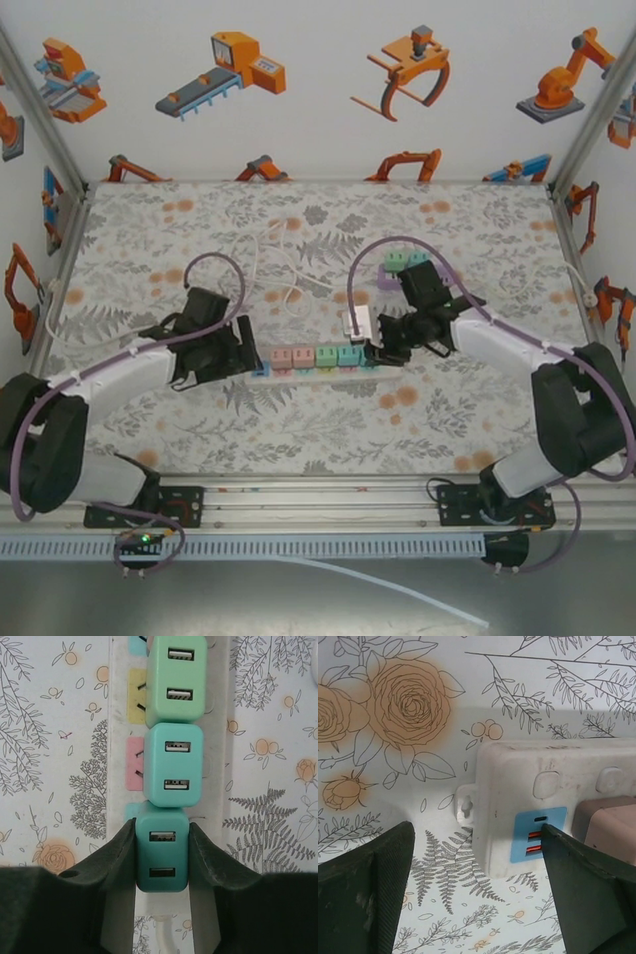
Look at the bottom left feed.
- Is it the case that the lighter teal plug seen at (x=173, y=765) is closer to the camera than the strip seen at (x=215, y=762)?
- yes
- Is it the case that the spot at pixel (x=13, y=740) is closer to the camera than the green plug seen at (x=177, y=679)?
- no
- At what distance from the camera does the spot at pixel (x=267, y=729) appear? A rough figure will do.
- The spot at pixel (x=267, y=729) sits about 21 centimetres away.
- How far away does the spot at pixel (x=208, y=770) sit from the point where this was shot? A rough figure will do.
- It's roughly 19 centimetres from the lens.
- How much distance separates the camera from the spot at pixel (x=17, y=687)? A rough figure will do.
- Looks like 18 centimetres.
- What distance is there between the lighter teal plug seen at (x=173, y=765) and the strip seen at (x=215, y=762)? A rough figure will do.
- The distance is about 7 centimetres.
